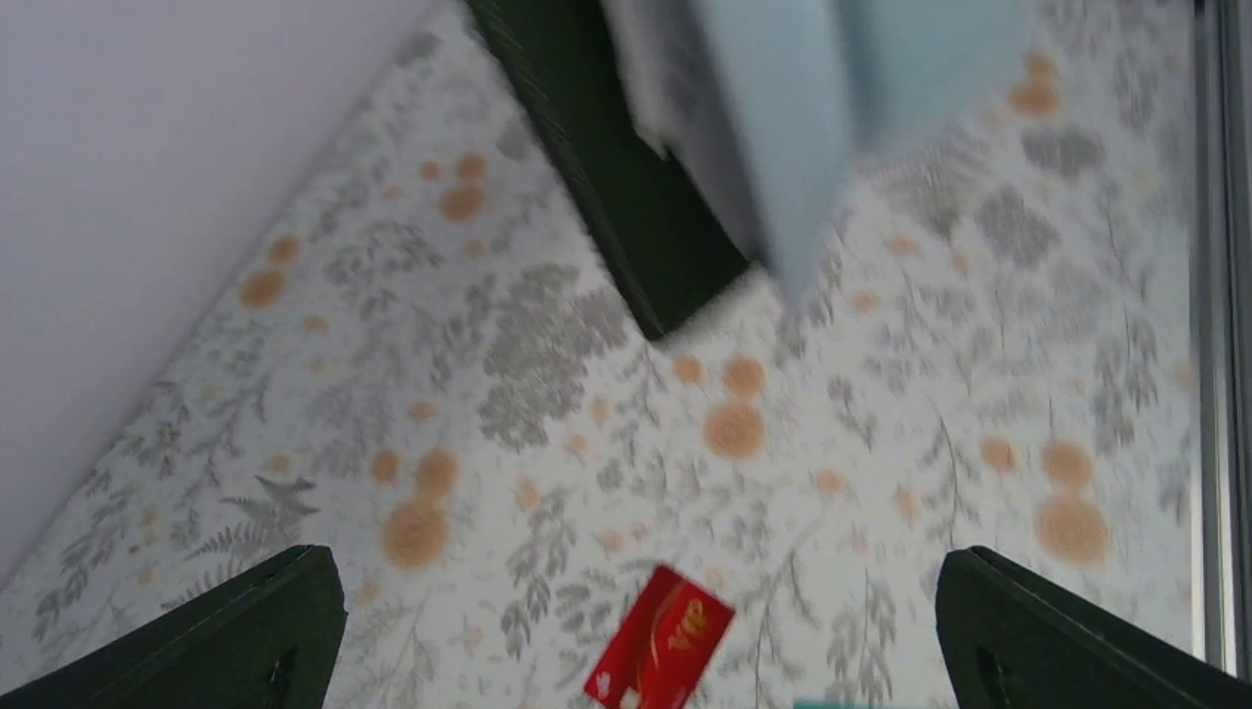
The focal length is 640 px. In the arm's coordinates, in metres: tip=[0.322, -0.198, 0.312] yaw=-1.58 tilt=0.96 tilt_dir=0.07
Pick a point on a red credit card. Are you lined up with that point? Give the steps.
Red credit card: at (654, 660)
Going straight down, the gripper lands at: (704, 679)
Error right in the picture ≈ -0.028 m
Error up in the picture ≈ 0.010 m
Picture right, in the arm's axes = (cos(yaw), sin(yaw)) = (cos(-1.58), sin(-1.58)) = (-0.009, -1.000)
Picture up, in the arm's axes = (-sin(yaw), cos(yaw)) = (1.000, -0.009)
Move = error right × picture right + error up × picture up = -0.028 × (-0.009, -1.000) + 0.010 × (1.000, -0.009) = (0.010, 0.028) m
New position = tip + move = (0.322, -0.198) + (0.010, 0.028) = (0.332, -0.170) m
Distance to move = √(0.010² + 0.028²) = 0.030 m
Lined up (within 0.02 m)? 0.030 ≥ 0.02, so no
